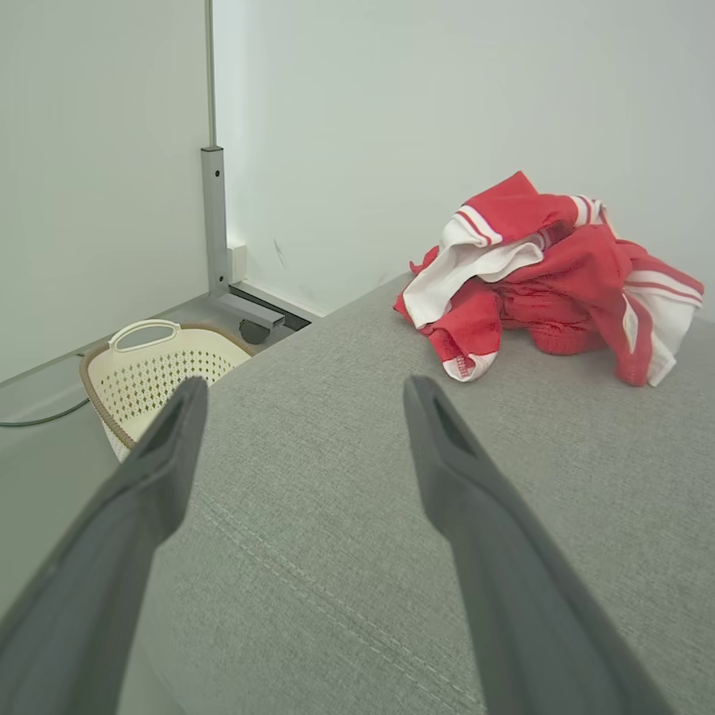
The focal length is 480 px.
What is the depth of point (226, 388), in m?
0.360
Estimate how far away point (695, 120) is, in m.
0.548
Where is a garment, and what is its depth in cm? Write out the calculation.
Position in the image: (548, 287)
Edge pixels: (445, 225), (644, 386)
Size in the image = sqrt((644 - 445)**2 + (386 - 225)**2) = 256 px
Real size ~ 18.8 cm
Depth = focal length * real size / size in the image = 480 * 18.8 / 256 = 35.2 cm
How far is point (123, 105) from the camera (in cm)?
73.8
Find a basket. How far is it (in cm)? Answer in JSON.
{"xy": [159, 373], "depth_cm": 80.5}
